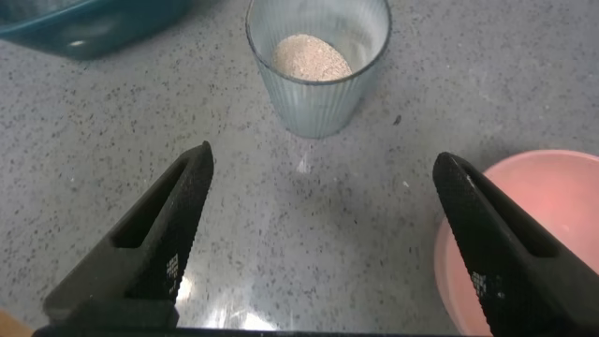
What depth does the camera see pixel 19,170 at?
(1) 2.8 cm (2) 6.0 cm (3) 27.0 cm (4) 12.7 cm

(3) 27.0 cm

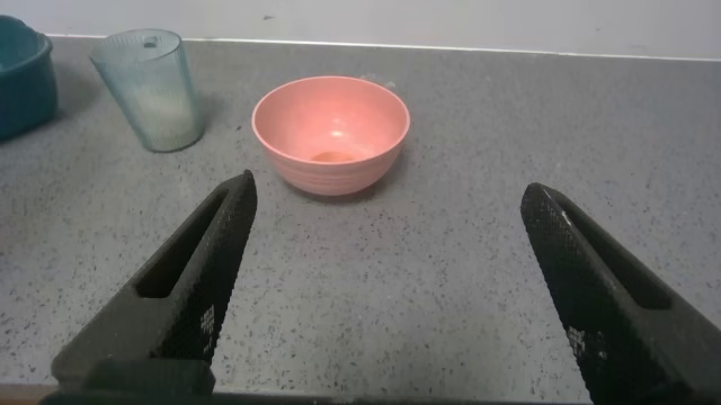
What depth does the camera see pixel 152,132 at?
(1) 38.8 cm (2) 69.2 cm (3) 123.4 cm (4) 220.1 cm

(1) 38.8 cm

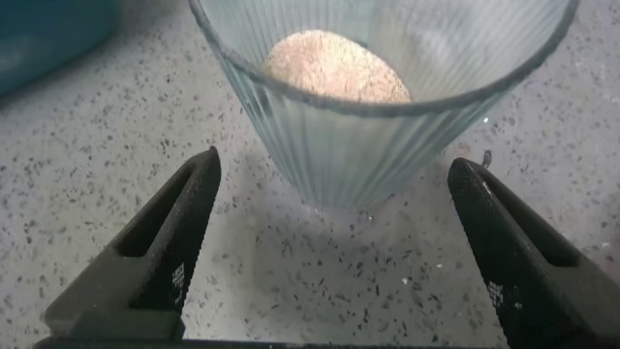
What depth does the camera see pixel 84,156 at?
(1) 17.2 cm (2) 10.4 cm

(1) 17.2 cm

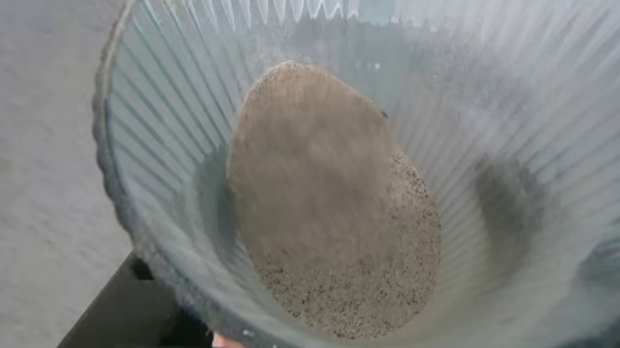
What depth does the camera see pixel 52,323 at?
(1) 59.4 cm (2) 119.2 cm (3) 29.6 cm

(3) 29.6 cm

